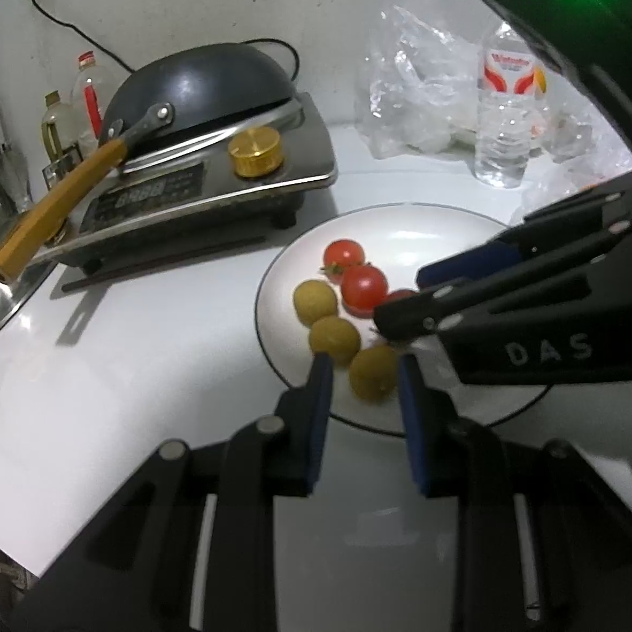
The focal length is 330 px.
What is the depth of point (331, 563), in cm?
9.5
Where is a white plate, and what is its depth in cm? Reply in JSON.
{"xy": [407, 237], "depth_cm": 23.6}
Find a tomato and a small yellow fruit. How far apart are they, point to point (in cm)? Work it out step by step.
Tomato: pixel (365, 283), depth ≈ 18.0 cm
Small yellow fruit: pixel (315, 300), depth ≈ 17.4 cm
Gap across the image ≈ 2.8 cm
Depth gap = 18.0 − 17.4 = 0.6 cm
Total distance = √(gap across the image² + depth gap²) = √(2.8² + 0.6²) = 2.9 cm
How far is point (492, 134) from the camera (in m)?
0.30
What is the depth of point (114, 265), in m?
0.26
